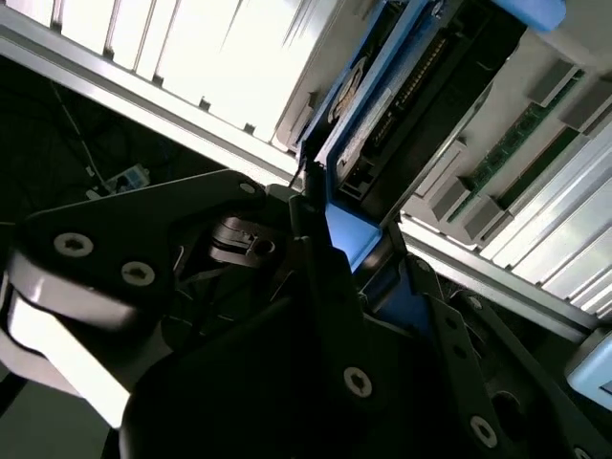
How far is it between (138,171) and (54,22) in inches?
39.48

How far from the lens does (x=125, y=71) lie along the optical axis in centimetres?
28.9

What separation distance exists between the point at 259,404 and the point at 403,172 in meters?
0.091

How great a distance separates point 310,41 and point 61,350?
26.4cm

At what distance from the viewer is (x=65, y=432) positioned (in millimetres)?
1055

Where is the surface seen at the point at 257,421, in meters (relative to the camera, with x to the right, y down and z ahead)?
(-0.007, 0.031, 0.060)

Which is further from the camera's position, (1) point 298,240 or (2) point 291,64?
(2) point 291,64

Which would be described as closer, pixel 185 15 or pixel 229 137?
pixel 185 15

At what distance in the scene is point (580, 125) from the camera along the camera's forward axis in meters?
0.266

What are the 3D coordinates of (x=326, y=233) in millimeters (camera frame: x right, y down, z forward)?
(6, 2, 109)

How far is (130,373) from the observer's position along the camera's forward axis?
0.063 metres

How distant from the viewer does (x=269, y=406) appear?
6.3 cm

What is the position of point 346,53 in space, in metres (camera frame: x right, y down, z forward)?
(0.030, -0.125, 0.270)

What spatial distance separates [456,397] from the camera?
7.3 cm

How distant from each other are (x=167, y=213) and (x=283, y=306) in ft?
0.111

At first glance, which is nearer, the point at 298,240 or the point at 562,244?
the point at 298,240

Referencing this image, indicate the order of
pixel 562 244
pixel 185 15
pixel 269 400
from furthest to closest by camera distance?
pixel 562 244 → pixel 185 15 → pixel 269 400

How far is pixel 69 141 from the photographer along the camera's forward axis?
1180 millimetres

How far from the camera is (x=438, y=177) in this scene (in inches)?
12.06

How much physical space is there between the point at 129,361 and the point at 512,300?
1.330 ft

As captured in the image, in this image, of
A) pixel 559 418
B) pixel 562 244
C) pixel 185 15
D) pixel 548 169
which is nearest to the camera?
pixel 559 418

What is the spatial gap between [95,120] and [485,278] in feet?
3.889

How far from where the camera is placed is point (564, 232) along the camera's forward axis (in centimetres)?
34.3
